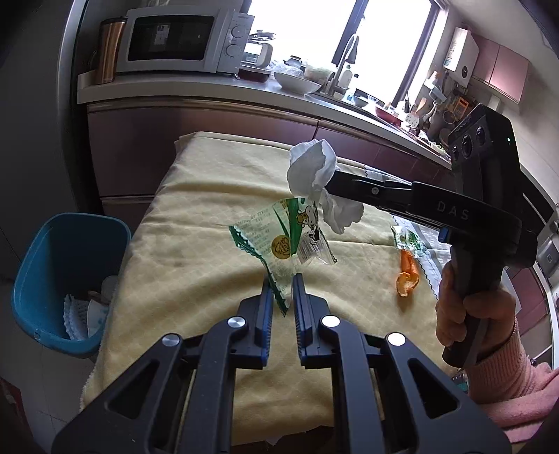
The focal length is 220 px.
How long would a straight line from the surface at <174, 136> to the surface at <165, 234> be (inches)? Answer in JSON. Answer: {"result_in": 17.6}
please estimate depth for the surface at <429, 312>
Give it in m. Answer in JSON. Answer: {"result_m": 0.219}
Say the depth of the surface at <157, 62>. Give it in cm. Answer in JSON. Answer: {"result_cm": 44.2}
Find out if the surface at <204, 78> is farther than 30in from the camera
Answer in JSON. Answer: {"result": false}
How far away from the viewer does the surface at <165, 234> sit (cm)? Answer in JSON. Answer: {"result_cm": 18.7}
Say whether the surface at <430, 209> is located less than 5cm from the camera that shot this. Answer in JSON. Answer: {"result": false}
